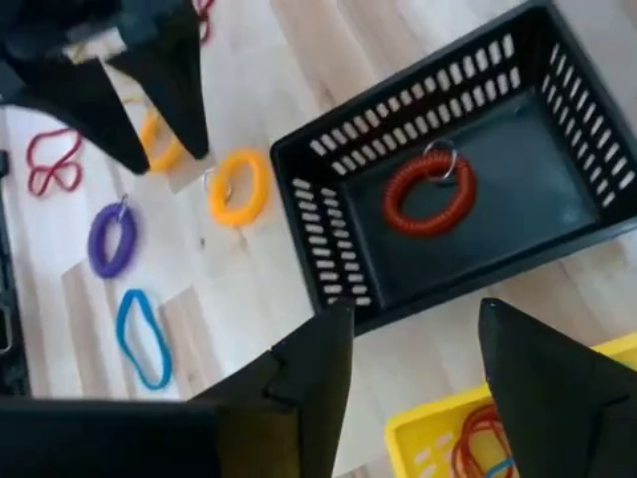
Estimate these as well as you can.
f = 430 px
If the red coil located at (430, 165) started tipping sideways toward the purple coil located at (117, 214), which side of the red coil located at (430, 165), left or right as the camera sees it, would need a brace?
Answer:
left
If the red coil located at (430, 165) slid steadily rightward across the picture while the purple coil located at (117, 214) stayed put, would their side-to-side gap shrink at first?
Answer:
no
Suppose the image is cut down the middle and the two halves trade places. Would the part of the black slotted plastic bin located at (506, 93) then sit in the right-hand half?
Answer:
no
